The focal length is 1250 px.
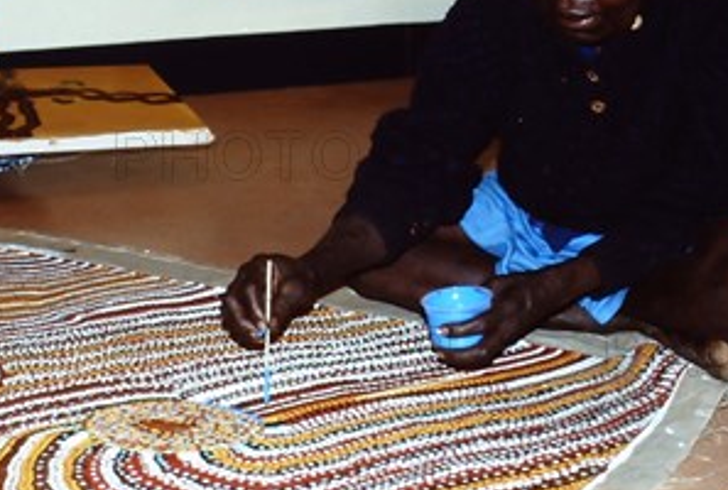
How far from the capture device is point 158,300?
215 centimetres

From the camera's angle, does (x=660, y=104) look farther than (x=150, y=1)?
No

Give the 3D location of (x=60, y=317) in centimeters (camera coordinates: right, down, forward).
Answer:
(-50, 12, 205)

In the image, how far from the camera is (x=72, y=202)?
2830 millimetres

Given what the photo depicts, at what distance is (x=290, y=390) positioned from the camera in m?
1.77

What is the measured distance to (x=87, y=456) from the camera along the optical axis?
154cm

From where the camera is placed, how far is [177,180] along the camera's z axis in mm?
3059

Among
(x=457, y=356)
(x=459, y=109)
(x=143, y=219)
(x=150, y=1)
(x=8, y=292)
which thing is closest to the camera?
(x=457, y=356)

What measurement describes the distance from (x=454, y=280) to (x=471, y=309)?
1.35 feet

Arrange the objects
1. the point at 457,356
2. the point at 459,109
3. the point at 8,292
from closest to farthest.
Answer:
the point at 457,356 → the point at 459,109 → the point at 8,292

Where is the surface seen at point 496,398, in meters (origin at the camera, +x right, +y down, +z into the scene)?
(0.18, 0.21, 1.75)

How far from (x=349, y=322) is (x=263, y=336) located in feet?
1.57

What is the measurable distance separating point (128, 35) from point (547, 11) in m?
2.75

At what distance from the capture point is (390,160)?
1809mm

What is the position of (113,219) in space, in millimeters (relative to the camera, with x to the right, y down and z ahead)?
(-537, -55, 2689)

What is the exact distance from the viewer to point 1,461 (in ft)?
5.00

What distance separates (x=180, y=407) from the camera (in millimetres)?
1699

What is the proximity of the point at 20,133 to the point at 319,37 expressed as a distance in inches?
77.9

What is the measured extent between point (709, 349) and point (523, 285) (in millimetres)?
396

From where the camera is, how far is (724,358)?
71.2 inches

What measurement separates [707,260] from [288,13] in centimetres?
278

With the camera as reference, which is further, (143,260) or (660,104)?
(143,260)

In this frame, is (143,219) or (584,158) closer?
(584,158)
